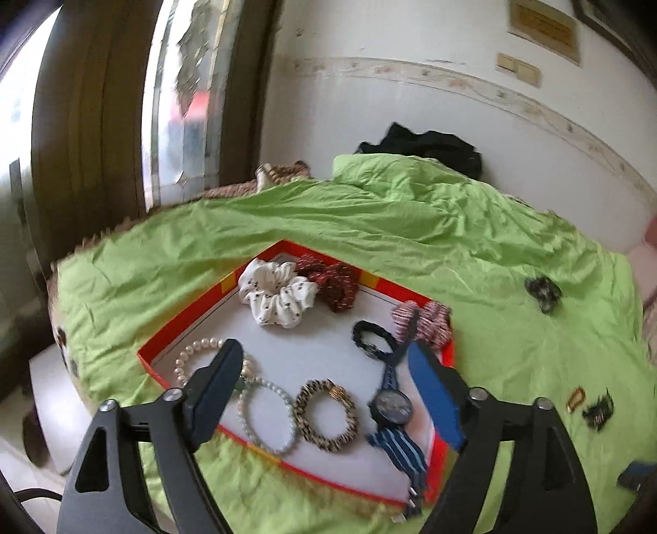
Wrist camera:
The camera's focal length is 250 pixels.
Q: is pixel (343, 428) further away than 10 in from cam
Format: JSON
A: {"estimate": false}
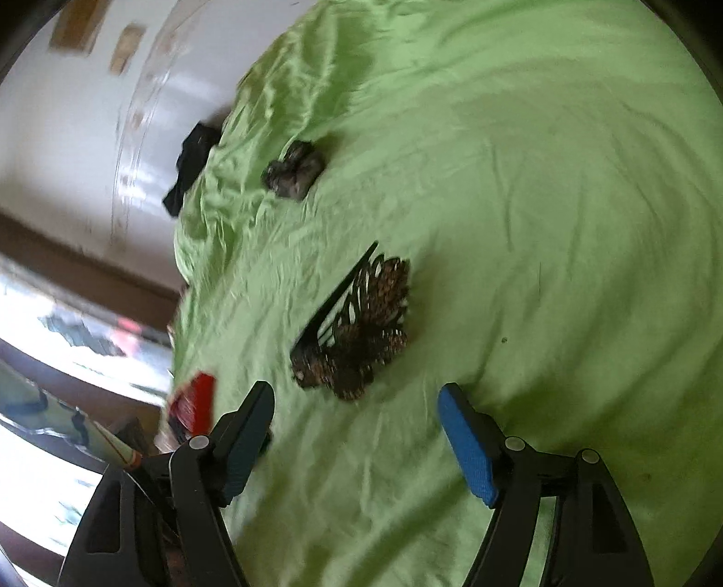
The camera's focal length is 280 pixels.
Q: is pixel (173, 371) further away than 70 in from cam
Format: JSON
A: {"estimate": false}
